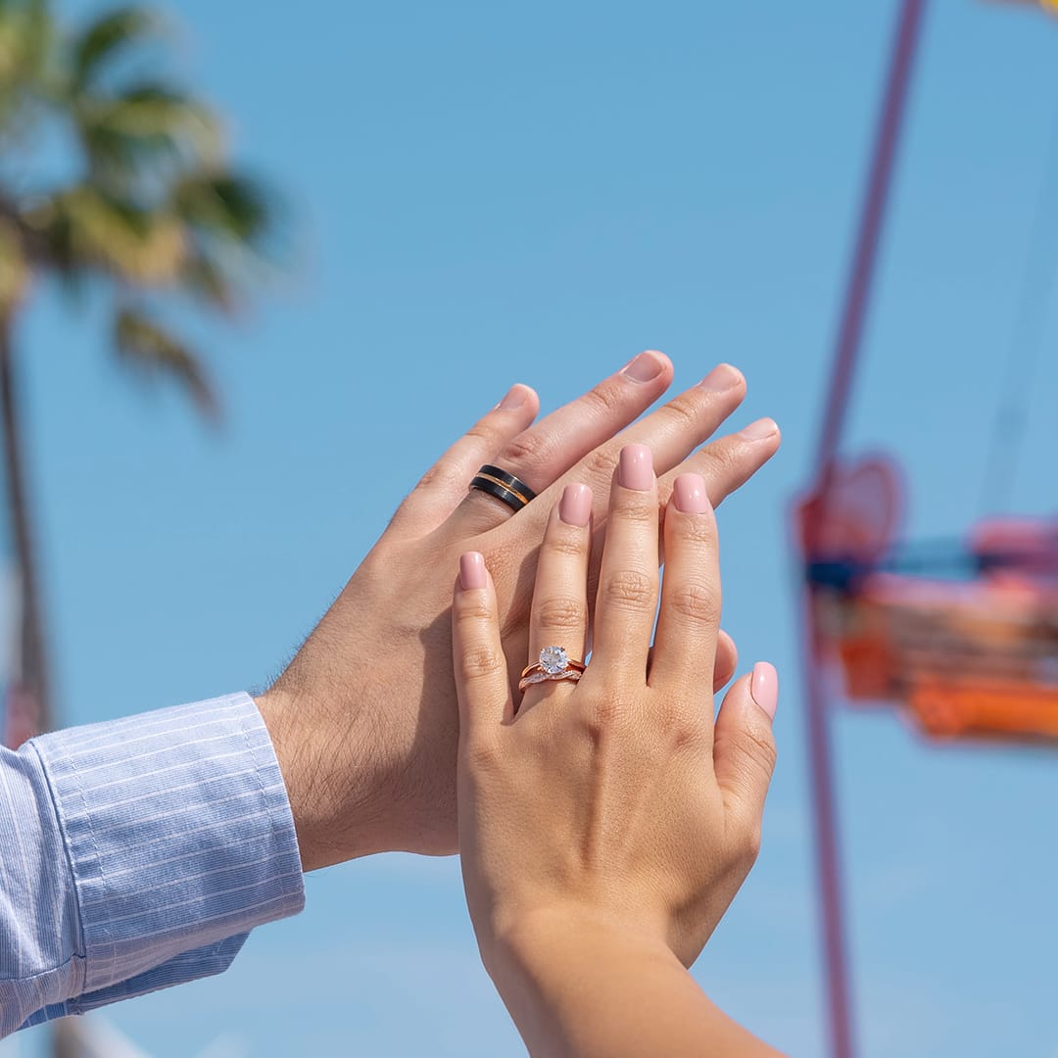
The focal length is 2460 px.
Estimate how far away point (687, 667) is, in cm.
75.7
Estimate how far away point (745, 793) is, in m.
0.755
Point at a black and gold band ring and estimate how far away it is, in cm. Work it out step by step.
Location: (503, 487)
Endpoints: (475, 474), (534, 499)
Size in the image = sqrt((534 - 475)**2 + (499 - 474)**2) = 64 px
True size ~ 2.4 cm
Distance = focal length * true size / size in the image = 2460 * 2.4 / 64 = 92.2 cm
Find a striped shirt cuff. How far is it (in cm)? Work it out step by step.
Location: (170, 842)
Endpoints: (151, 988), (189, 705)
Size in the image = sqrt((189 - 151)**2 + (988 - 705)**2) = 286 px
True size ~ 9.5 cm
Distance = focal length * true size / size in the image = 2460 * 9.5 / 286 = 81.7 cm
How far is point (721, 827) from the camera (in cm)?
73.3
